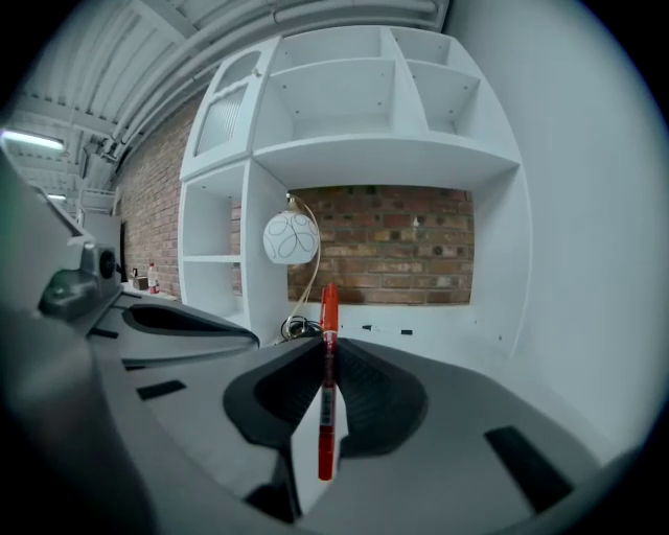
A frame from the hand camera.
> Need to know the nearer one: pixel x=312, y=341 or the red pen seen at x=329, y=315.
pixel x=312, y=341
> How far from the camera would you say pixel x=206, y=196 is, in m?
0.449
> Give me the range from the camera to pixel x=212, y=318. [m]
0.105
> please estimate depth for pixel x=204, y=170
[m]
0.341
> Camera distance of pixel x=411, y=144, in m?
0.274
> How far does the camera sit from pixel x=418, y=252, in m?
0.556
